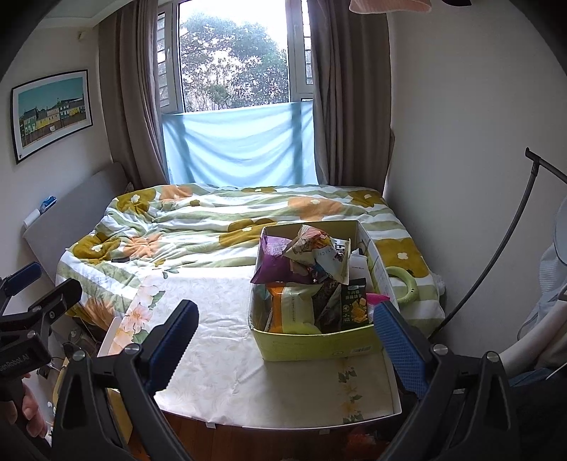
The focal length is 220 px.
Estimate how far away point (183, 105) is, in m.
1.332
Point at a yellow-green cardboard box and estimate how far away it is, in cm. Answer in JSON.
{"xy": [357, 341], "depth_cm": 31.5}
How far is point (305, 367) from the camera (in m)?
0.364
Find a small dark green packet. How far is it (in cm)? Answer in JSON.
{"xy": [353, 293], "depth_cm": 36.2}
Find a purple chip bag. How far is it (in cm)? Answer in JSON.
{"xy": [276, 268], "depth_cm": 38.5}
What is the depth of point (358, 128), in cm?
133.5
